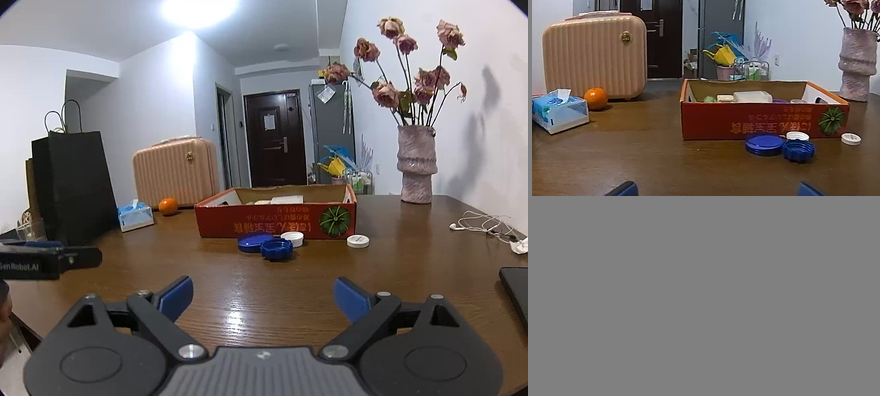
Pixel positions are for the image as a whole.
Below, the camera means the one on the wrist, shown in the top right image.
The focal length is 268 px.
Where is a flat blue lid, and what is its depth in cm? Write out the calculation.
Pixel: (764, 145)
Endpoints: (745, 141), (781, 148)
Apparent size = √((781 − 745)² + (148 − 141)²) = 37 px
Real size ≈ 6.2 cm
Distance = focal length × real size ÷ apparent size = 268 × 6.2 ÷ 37 = 44.9 cm
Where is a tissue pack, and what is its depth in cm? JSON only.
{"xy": [558, 110], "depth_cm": 47.6}
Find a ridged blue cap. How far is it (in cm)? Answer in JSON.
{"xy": [799, 150], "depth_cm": 40.2}
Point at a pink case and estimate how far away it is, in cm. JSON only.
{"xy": [593, 58], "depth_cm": 65.4}
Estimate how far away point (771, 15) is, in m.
2.20
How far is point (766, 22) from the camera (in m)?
2.39
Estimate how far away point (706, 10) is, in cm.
307.6
